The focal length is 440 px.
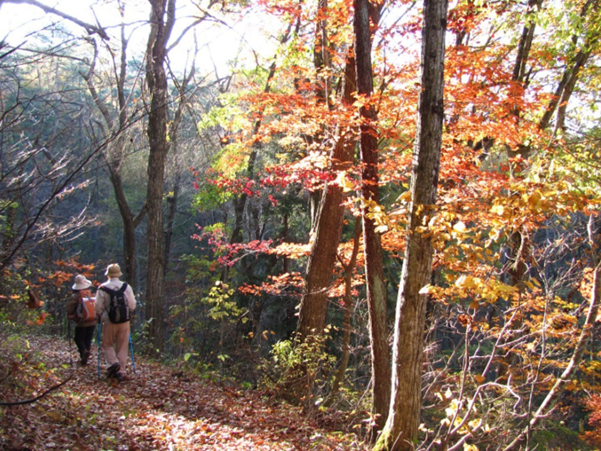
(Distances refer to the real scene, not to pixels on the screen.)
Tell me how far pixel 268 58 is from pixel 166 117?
261 cm

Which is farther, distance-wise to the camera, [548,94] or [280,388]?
[548,94]

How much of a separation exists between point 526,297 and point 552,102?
4.58 metres

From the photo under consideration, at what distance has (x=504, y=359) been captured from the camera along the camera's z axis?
11109 millimetres

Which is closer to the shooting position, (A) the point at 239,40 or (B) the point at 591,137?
(B) the point at 591,137

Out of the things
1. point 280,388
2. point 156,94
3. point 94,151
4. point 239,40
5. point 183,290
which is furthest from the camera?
point 183,290

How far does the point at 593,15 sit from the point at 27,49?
26.1 feet

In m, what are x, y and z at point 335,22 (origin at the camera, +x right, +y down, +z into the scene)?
(0.61, -3.50, 7.64)

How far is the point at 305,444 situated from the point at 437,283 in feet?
24.3

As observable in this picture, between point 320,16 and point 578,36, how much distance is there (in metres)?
5.38

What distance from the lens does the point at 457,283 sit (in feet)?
10.1

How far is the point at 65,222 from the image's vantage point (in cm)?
1412

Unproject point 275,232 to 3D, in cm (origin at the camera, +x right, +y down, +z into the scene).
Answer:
(-100, 28, 1794)

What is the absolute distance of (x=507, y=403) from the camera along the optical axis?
7938mm

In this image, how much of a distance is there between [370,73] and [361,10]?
74 centimetres

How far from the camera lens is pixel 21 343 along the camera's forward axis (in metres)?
7.22

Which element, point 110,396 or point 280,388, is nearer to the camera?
point 110,396

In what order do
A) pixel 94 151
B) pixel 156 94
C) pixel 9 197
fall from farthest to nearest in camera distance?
pixel 156 94 > pixel 9 197 > pixel 94 151

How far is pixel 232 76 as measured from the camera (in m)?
17.5

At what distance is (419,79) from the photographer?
4.04 metres

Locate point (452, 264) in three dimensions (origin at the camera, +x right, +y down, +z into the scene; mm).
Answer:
(1316, 338, 3822)

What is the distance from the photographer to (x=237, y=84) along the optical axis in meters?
10.0

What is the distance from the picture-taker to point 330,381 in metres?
9.49
